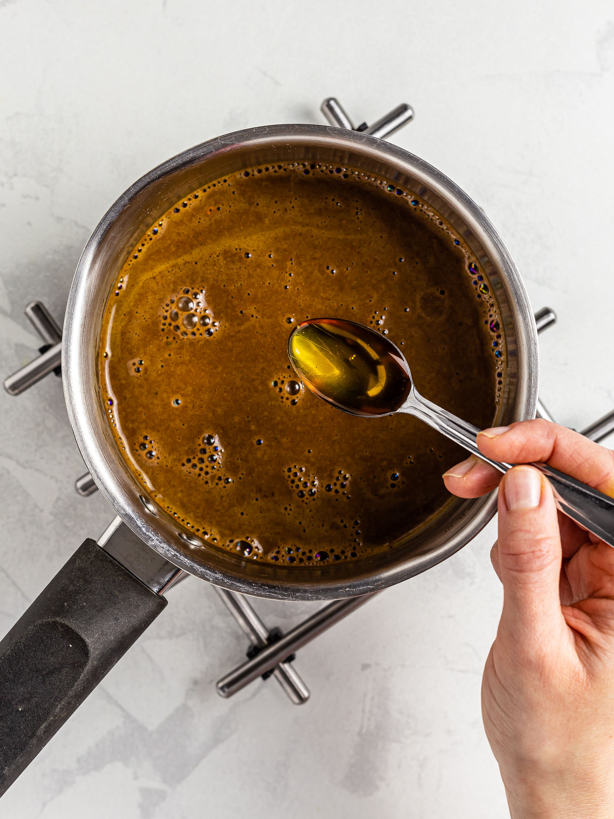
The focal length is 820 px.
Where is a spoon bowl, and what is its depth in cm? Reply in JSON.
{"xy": [350, 366], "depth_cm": 27.1}
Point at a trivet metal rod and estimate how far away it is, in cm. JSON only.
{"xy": [289, 644], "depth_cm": 33.1}
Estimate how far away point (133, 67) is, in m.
0.329
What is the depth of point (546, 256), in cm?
34.9
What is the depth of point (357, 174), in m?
0.285
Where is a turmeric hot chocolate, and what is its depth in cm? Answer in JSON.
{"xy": [246, 382], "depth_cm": 28.5}
